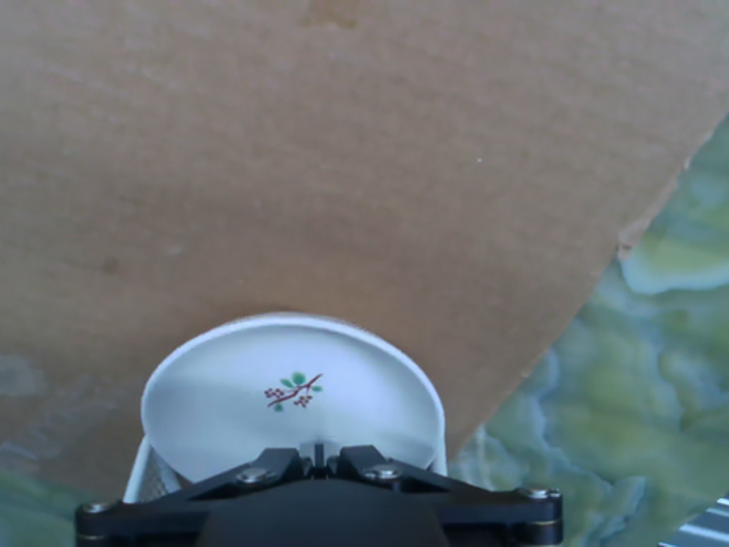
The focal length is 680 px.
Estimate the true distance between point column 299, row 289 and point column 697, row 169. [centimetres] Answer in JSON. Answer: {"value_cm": 12.0}
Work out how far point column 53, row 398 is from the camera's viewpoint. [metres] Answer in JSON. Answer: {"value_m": 0.260}
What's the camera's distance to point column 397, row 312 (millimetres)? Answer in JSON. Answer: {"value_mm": 224}
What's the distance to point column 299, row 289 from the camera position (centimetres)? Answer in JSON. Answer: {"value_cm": 21.8}
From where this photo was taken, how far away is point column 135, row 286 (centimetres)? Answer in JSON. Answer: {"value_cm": 22.1}
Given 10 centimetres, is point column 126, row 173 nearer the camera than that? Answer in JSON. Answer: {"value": false}
